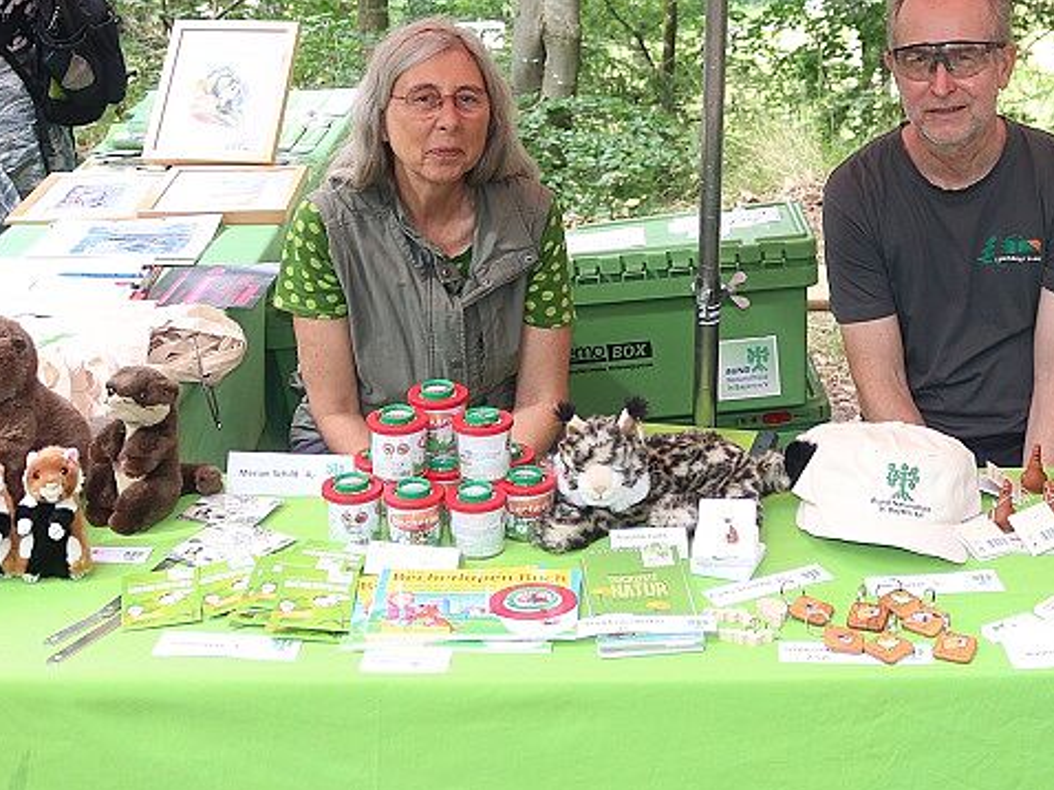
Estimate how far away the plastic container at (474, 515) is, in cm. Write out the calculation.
Edges: (477, 480), (477, 559)
Physical size ≈ 9.7 cm
Size in the image = 559 - 480 = 79 px
Focal length ≈ 1410 px
Distance = focal length · physical size / size in the image = 1410 · 9.7 / 79 = 173.1 cm
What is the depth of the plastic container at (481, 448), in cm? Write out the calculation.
Edges: (485, 406), (486, 482)
Physical size ≈ 9.6 cm
Size in the image = √((486 - 485)² + (482 - 406)²) = 76 px
Distance = focal length · physical size / size in the image = 1410 · 9.6 / 76 = 178.1 cm
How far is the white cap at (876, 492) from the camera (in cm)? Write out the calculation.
Edges: (799, 477), (983, 511)
Physical size ≈ 24.4 cm
Size in the image = √((983 - 799)² + (511 - 477)²) = 187 px
Distance = focal length · physical size / size in the image = 1410 · 24.4 / 187 = 184.0 cm
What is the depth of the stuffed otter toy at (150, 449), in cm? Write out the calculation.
Edges: (141, 364), (141, 532)
Physical size ≈ 21.5 cm
Size in the image = 532 - 364 = 168 px
Distance = focal length · physical size / size in the image = 1410 · 21.5 / 168 = 180.4 cm
